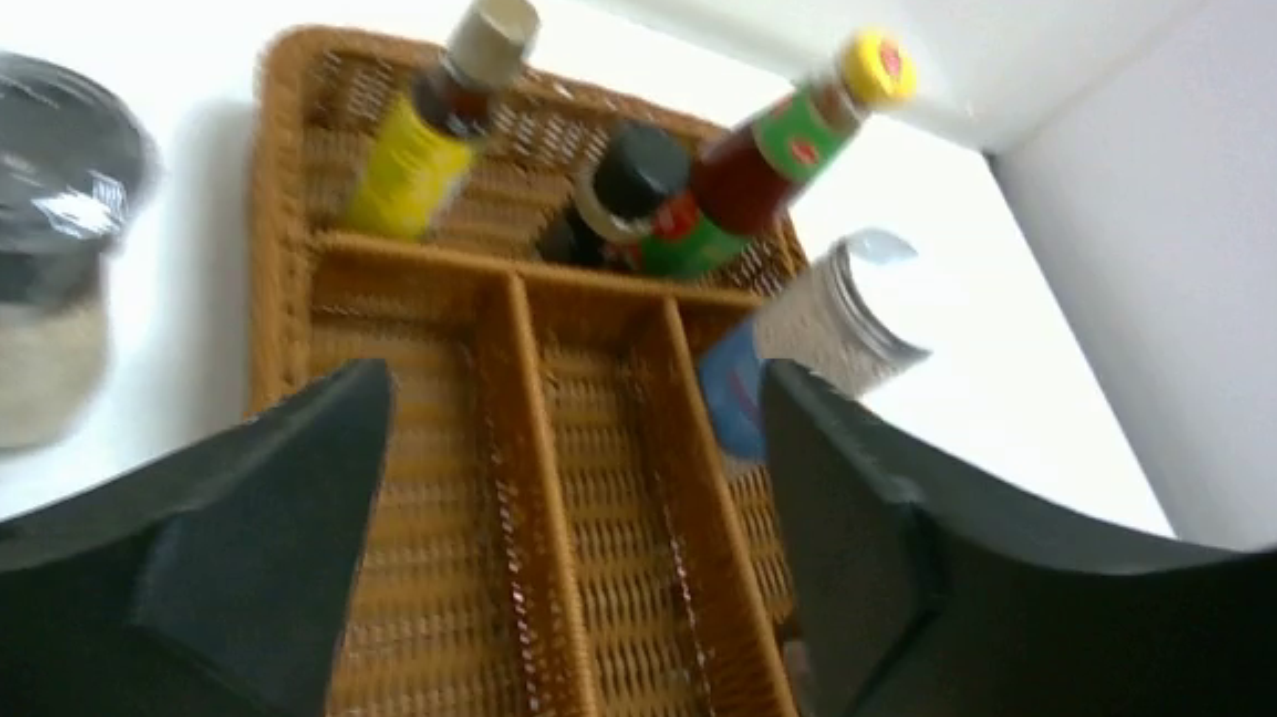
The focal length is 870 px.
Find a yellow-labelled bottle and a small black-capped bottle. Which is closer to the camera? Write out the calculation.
Yellow-labelled bottle: at (430, 131), depth: about 32.9 cm
Small black-capped bottle: at (642, 169), depth: about 37.0 cm
Compare the depths: 32.9 < 37.0
Answer: yellow-labelled bottle
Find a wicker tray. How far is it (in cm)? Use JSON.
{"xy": [574, 596], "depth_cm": 30.6}
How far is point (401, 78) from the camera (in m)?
0.42
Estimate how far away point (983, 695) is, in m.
0.06
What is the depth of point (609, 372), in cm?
44.1
